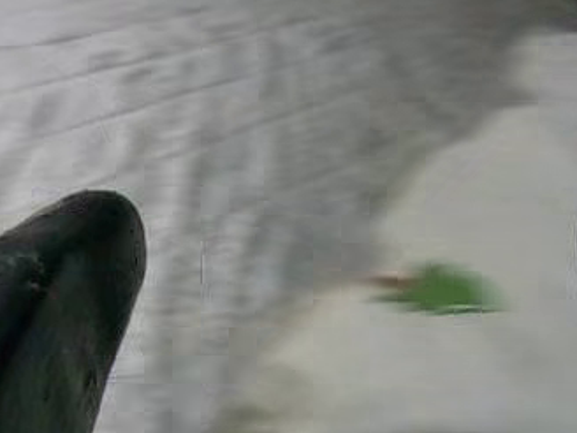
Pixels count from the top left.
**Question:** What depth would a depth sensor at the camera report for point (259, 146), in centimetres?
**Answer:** 66.4cm.

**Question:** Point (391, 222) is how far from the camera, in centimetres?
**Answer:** 38.4cm.

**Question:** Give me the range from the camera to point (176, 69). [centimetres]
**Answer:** 78.3cm.

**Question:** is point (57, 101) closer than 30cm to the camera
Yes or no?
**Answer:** No.

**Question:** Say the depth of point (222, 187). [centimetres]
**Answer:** 60.3cm.

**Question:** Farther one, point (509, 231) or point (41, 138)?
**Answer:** Point (41, 138).

